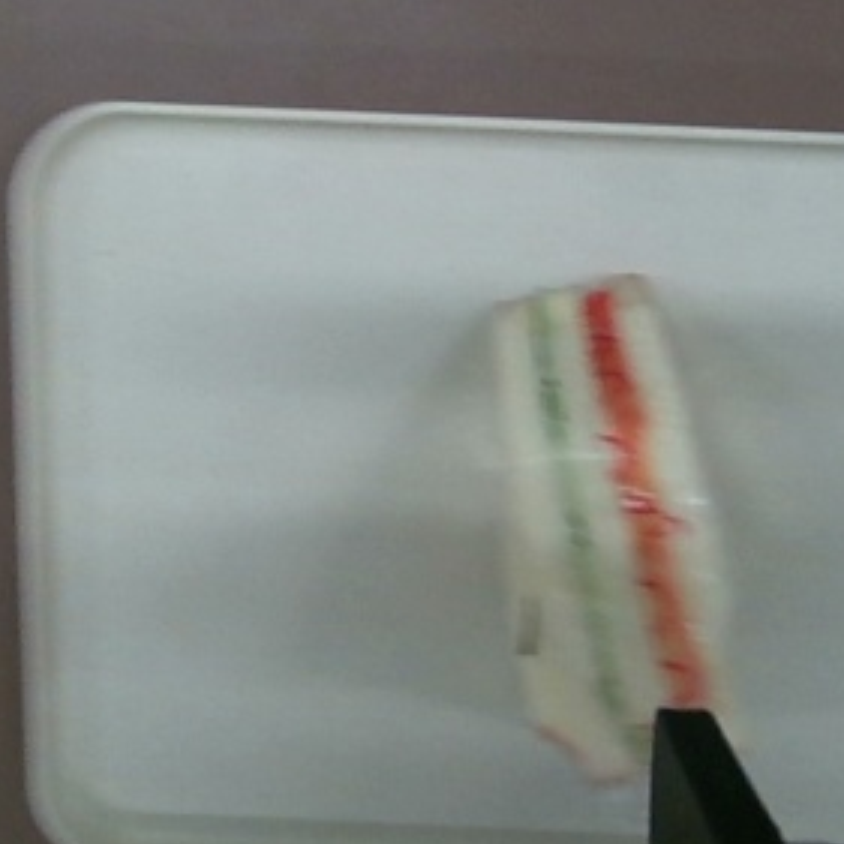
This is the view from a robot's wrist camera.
Question: If the camera had to dodge the sandwich, which way should it dodge, right or left?
A) right
B) left
Answer: B) left

Question: If the camera had to dodge the sandwich, which way should it dodge, left or right?
A) left
B) right
Answer: A) left

